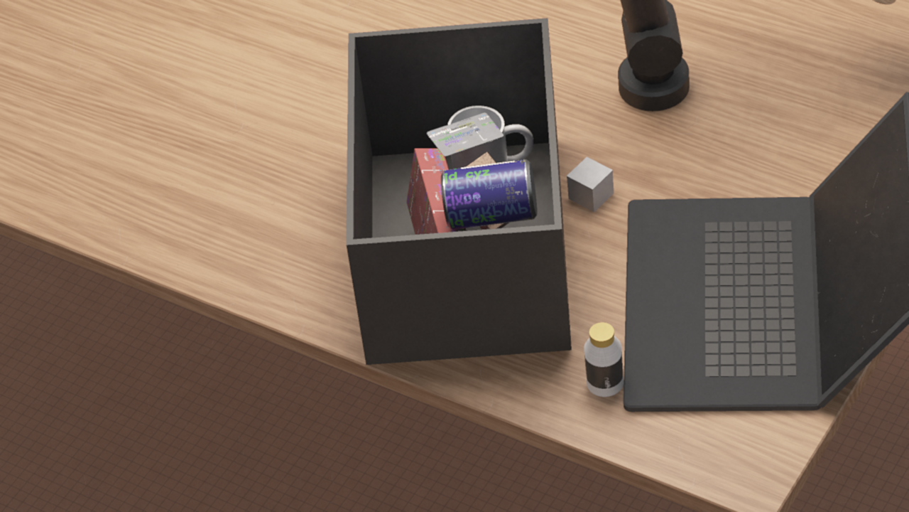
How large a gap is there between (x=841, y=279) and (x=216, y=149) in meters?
0.896

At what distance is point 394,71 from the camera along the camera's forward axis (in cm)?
355.6

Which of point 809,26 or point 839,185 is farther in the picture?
point 809,26

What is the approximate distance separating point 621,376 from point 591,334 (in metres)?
0.082

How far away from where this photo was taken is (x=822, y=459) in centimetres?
441.5

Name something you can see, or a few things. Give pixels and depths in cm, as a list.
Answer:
- can (488, 194): 329.4 cm
- laptop (770, 287): 342.9 cm

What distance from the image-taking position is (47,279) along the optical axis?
4845mm

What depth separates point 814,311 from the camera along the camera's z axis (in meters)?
3.395

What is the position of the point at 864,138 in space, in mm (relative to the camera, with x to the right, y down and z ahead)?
(523, -150, 3450)

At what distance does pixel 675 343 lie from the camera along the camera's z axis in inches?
133.05

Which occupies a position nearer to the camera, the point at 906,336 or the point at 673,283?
the point at 673,283

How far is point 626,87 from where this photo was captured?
12.062 ft

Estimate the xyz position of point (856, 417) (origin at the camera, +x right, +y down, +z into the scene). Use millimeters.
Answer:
(663, 267, 4469)

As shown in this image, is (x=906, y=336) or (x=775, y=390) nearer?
(x=775, y=390)

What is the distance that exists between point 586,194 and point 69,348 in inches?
57.72

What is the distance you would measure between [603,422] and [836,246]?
0.378 metres

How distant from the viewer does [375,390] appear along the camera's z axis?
4600 mm

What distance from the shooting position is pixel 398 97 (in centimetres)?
359.0
